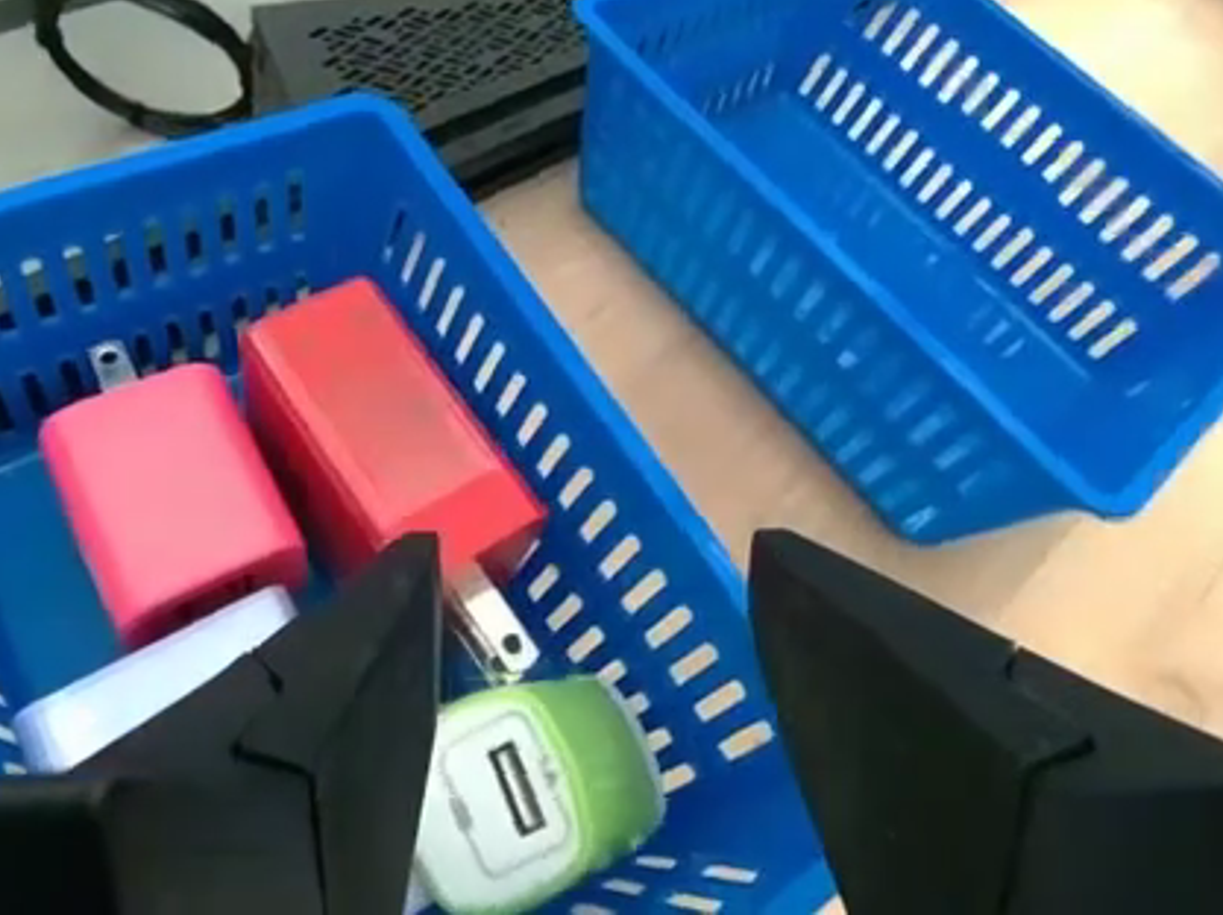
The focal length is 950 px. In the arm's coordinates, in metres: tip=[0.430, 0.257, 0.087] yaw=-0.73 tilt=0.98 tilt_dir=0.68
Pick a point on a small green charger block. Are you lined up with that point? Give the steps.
Small green charger block: pixel (544, 799)
Spot straight below the gripper: (514, 669)
Error right in the image: about 0.005 m
Error up in the image: about -0.017 m
Image right, in the arm's axes = (cos(yaw), sin(yaw)) = (cos(-0.73), sin(-0.73)) = (0.745, -0.667)
Image up, in the arm's axes = (-sin(yaw), cos(yaw)) = (0.667, 0.745)
Move = error right * image right + error up * image up = 0.005 * (0.745, -0.667) + (-0.017) * (0.667, 0.745) = (-0.008, -0.016) m
Goal = tip + move = (0.430, 0.257) + (-0.008, -0.016) = (0.422, 0.241) m
Distance to move = sqrt((-0.008)^2 + (-0.016)^2) = 0.018 m
Lined up (within 0.02 m)? 0.018 < 0.02, so yes
